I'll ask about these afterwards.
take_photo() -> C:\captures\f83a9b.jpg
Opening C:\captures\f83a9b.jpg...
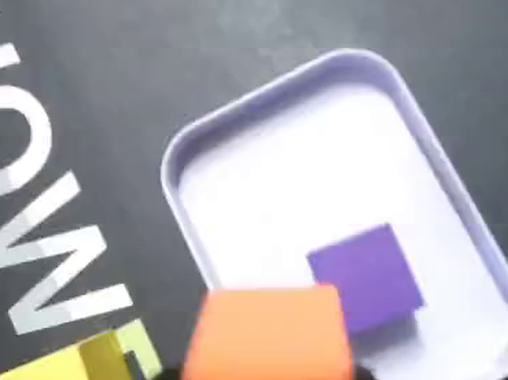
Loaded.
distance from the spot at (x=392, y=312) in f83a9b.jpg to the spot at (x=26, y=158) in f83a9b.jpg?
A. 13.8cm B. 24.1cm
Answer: A
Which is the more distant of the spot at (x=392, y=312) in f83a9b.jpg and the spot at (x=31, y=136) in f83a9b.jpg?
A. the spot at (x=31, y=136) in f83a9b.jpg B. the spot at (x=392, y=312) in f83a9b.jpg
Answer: A
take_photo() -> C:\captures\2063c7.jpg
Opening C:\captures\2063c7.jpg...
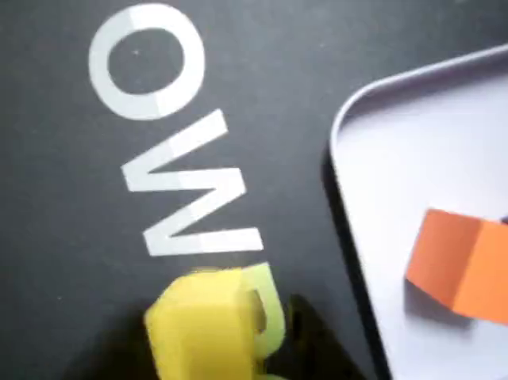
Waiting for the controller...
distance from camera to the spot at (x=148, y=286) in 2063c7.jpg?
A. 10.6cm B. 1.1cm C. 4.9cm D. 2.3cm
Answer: A
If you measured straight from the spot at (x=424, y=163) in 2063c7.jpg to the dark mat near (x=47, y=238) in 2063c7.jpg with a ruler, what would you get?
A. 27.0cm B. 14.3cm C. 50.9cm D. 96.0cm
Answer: B
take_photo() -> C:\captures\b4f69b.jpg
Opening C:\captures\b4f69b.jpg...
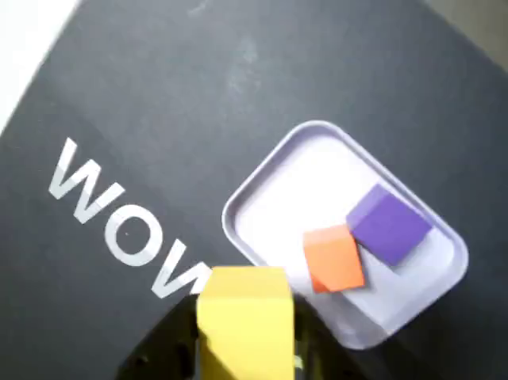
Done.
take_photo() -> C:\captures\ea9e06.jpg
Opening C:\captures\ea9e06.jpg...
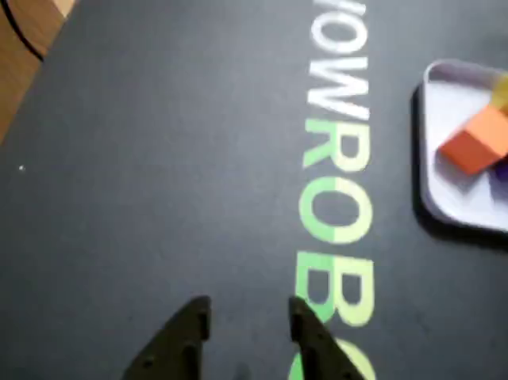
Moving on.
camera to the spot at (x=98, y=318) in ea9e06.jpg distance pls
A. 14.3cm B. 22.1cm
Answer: A
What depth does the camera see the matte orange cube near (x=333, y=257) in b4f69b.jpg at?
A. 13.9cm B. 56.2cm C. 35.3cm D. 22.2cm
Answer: A
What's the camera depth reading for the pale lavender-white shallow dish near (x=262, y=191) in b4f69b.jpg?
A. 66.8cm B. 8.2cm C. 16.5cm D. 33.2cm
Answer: C
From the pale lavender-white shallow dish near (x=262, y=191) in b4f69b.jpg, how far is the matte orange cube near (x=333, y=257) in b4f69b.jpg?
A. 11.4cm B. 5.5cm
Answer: B
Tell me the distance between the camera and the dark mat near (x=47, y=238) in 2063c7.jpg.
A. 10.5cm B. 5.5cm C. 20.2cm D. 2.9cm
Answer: A
